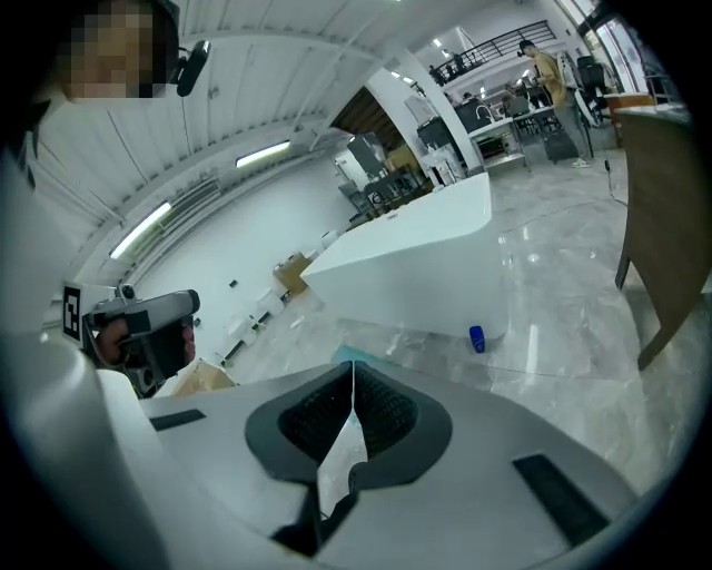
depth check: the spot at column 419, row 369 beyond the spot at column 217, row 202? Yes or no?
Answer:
No
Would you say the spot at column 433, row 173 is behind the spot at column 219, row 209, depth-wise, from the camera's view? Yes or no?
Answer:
No
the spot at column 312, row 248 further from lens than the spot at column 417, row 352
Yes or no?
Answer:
Yes
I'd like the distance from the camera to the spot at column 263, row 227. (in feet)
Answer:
Somewhere near 11.1 feet.
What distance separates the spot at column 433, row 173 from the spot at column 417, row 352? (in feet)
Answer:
Estimated: 8.5 feet.
